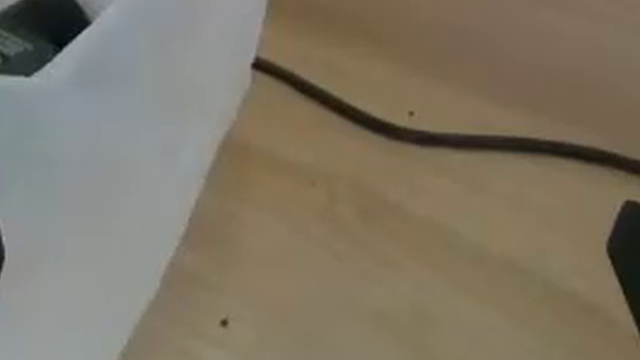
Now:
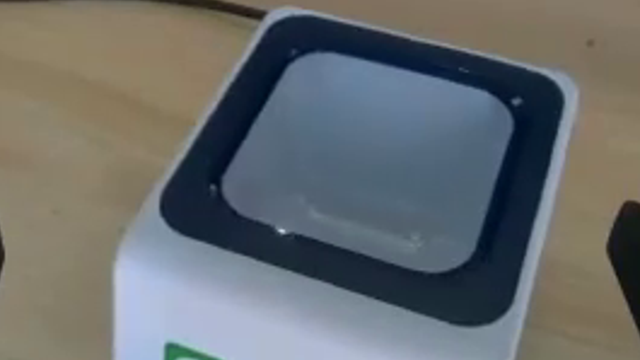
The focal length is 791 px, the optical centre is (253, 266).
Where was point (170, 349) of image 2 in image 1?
out of view
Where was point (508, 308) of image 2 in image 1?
out of view
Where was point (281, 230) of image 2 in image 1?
out of view
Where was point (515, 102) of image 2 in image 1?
out of view
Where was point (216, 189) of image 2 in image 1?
out of view
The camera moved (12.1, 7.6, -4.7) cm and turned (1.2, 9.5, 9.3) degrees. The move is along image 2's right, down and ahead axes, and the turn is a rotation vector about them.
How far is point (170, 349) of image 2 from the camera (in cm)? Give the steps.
Same point in image 1: out of view, so can't triangulate
Depth by eye: about 18.7 cm
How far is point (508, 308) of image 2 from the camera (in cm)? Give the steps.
Same point in image 1: out of view, so can't triangulate
Depth by eye: about 16.8 cm
